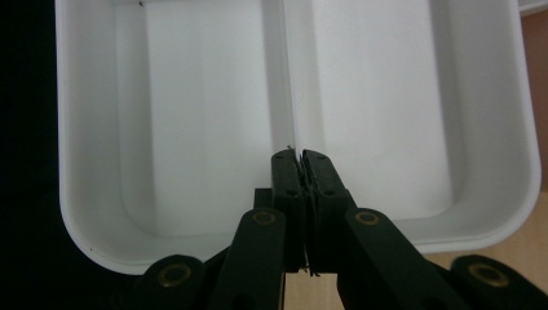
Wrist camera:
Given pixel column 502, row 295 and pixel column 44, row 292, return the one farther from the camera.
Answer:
pixel column 44, row 292
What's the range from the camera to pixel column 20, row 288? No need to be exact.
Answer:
203mm
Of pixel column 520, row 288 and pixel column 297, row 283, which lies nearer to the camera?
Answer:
pixel column 520, row 288
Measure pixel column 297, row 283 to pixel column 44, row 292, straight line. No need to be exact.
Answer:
182mm
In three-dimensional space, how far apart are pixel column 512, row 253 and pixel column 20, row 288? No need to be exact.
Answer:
374mm
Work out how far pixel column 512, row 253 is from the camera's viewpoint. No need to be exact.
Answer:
221mm
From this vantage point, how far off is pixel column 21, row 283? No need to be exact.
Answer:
202mm
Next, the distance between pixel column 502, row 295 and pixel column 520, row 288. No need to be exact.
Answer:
4mm
